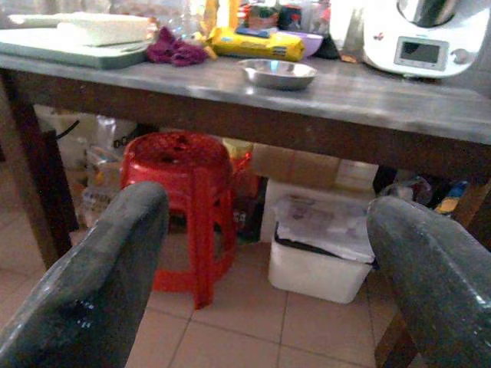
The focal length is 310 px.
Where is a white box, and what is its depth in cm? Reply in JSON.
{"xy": [323, 276], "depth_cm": 99.8}
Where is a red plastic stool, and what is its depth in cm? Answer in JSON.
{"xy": [189, 162], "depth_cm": 83.2}
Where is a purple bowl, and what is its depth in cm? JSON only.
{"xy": [312, 41], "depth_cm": 91.2}
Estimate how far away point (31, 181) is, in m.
0.788
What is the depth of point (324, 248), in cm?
92.6
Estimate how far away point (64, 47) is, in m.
0.617
